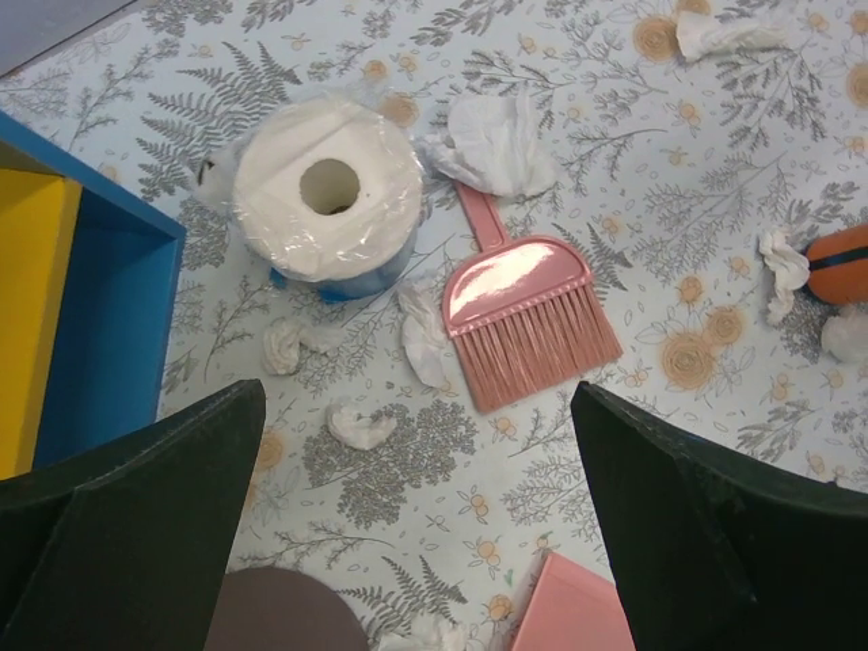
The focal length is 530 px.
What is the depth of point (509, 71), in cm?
42.5
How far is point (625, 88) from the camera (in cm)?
42.9
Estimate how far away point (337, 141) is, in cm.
31.1
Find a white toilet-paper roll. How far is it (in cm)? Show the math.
Location: (327, 195)
Edges: (251, 140), (403, 242)
Span in the image = sqrt((403 - 251)^2 + (242 - 140)^2) = 183 px
Actual span ≈ 10.7 cm
Distance = focal length * actual span / span in the image = 530 * 10.7 / 183 = 31.0 cm
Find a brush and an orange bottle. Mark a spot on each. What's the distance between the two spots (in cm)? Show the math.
Brush: pixel (525, 322), depth ≈ 40.7 cm
Orange bottle: pixel (838, 254), depth ≈ 37.9 cm
Difference across the image ≈ 22.7 cm
Depth difference = 40.7 - 37.9 = 2.8 cm
Total distance = sqrt(difference across the image^2 + depth difference^2) = sqrt(22.7^2 + 2.8^2) = 22.9 cm
